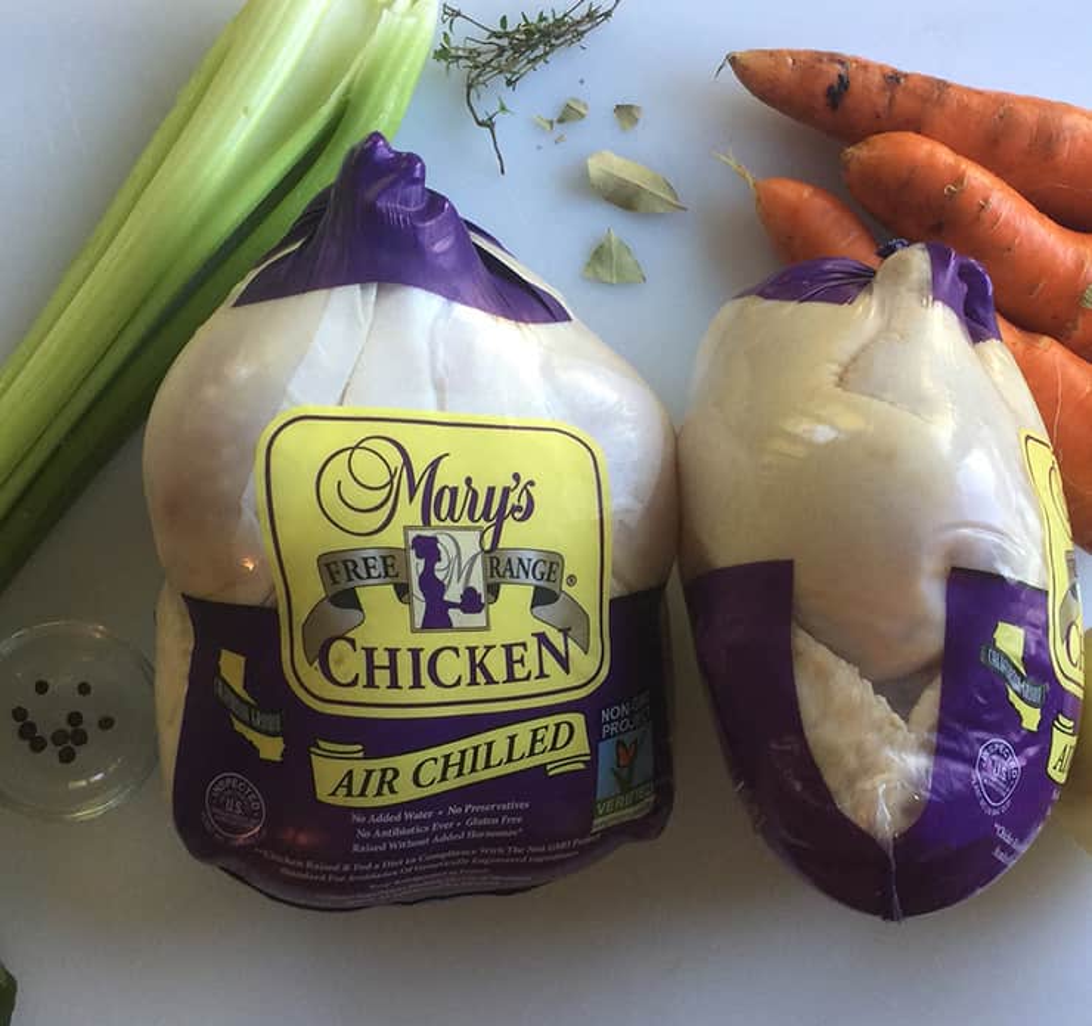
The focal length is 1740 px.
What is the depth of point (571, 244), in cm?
73.9
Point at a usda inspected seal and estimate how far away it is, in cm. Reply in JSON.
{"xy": [235, 808], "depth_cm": 59.3}
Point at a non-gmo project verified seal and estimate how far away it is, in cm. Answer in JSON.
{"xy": [624, 762], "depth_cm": 61.4}
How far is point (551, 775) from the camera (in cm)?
59.8
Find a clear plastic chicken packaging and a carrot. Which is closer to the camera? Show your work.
Clear plastic chicken packaging: at (405, 567), depth ≈ 57.3 cm
Carrot: at (810, 222), depth ≈ 73.4 cm
Comparison: 57.3 < 73.4
Answer: clear plastic chicken packaging
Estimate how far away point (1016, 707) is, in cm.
58.2
